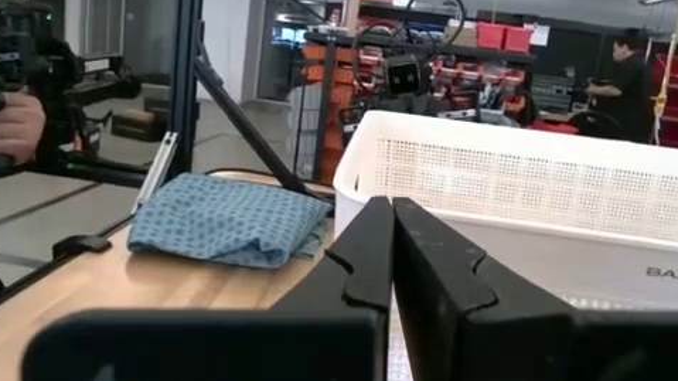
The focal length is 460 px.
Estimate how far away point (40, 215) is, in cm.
230.6
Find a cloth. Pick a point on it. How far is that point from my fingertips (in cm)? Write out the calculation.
Where the fingertips would meet: at (387, 213), depth ≈ 10.9 cm
Cloth: at (220, 220), depth ≈ 55.0 cm
Ahead = object depth − fingertip depth = 55.0 − 10.9 = 44.1 cm
Right of the fingertips ≈ -15.8 cm
Down from the fingertips ≈ 8.4 cm
Distance = √(ahead² + right² + down²) = √(44.1² + (-15.8)² + 8.4²) = 47.6 cm
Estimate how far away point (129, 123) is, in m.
3.407
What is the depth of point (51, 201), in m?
2.480
